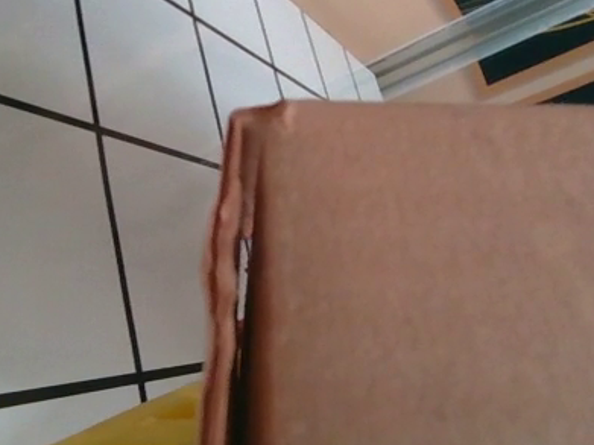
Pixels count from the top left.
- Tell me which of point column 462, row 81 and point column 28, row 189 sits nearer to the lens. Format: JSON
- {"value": "point column 28, row 189"}
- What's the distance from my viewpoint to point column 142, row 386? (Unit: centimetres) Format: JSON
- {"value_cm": 21.5}
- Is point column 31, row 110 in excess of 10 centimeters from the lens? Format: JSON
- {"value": true}
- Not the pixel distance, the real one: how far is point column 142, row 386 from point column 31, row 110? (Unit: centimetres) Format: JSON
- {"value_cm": 10.8}
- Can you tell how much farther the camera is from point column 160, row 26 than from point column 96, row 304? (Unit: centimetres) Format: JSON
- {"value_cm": 10.3}
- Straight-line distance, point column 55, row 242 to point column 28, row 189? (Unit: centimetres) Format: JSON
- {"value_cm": 2.0}
